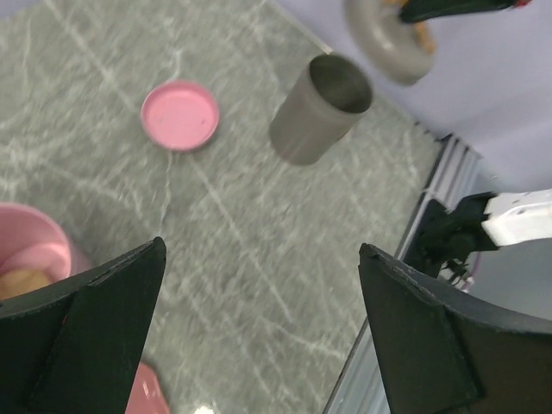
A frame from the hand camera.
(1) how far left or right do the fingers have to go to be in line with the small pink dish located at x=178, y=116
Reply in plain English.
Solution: The left/right gap between the gripper fingers and the small pink dish located at x=178, y=116 measures 14.8 cm left.
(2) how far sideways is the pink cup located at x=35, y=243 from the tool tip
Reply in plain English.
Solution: The horizontal offset in the image from the tool tip to the pink cup located at x=35, y=243 is 28.0 cm left.
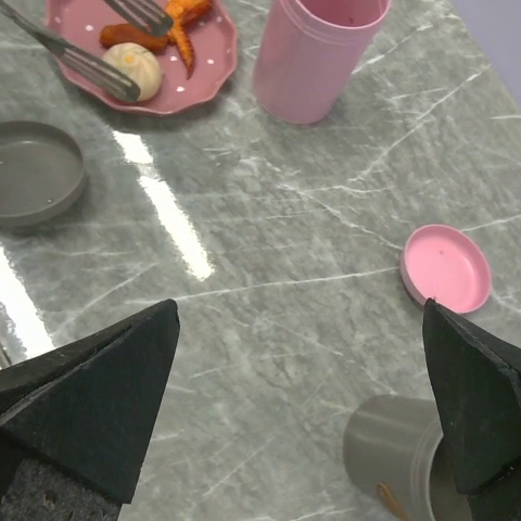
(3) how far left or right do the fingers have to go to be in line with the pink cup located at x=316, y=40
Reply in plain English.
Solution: The left/right gap between the gripper fingers and the pink cup located at x=316, y=40 measures 0.6 cm right.
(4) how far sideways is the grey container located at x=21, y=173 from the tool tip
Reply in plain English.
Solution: The horizontal offset in the image from the tool tip to the grey container located at x=21, y=173 is 27.3 cm left.
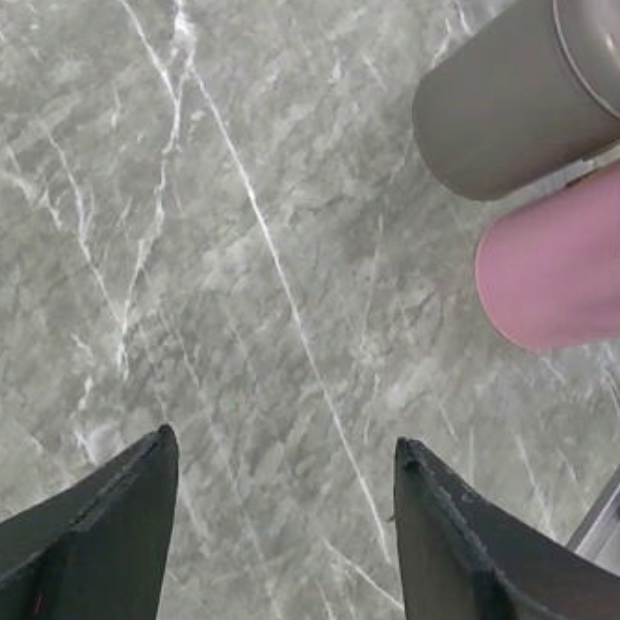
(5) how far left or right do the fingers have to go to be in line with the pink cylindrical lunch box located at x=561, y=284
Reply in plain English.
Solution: The left/right gap between the gripper fingers and the pink cylindrical lunch box located at x=561, y=284 measures 15.4 cm right.
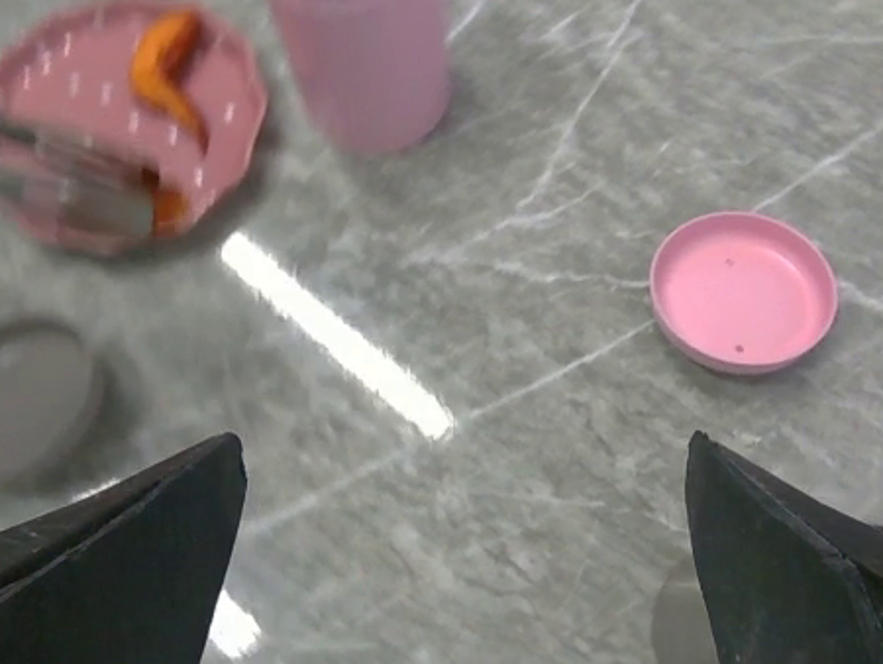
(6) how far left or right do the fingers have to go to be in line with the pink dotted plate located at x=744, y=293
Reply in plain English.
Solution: The left/right gap between the gripper fingers and the pink dotted plate located at x=744, y=293 measures 16.8 cm right.
